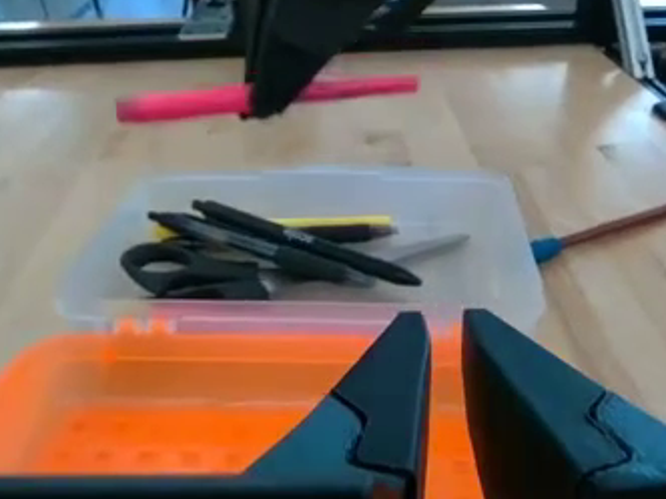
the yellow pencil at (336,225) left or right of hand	left
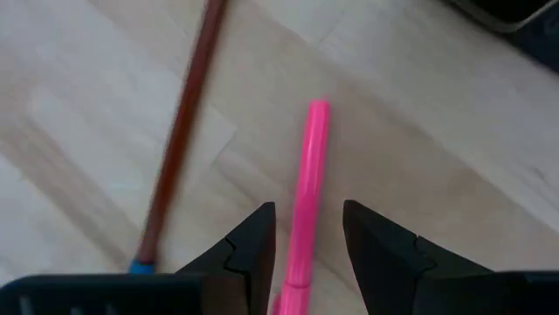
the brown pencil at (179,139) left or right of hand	left
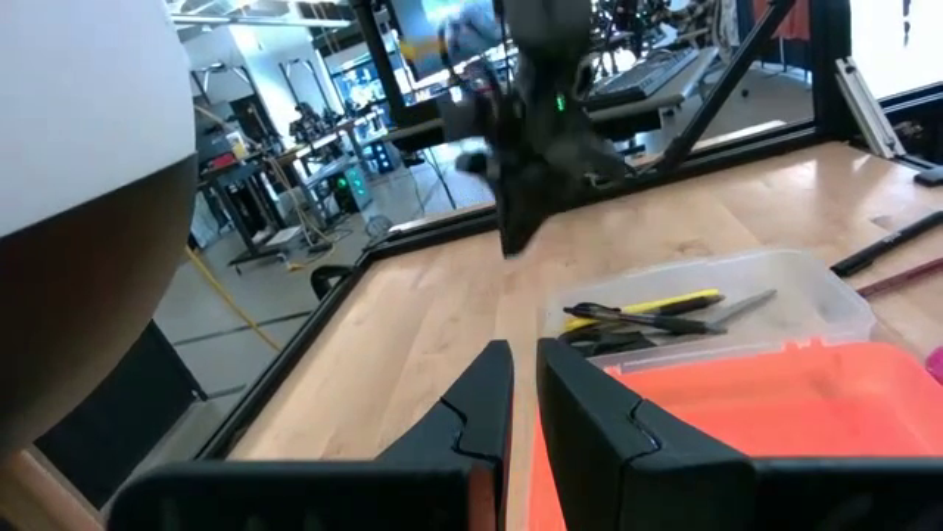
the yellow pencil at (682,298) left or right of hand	right
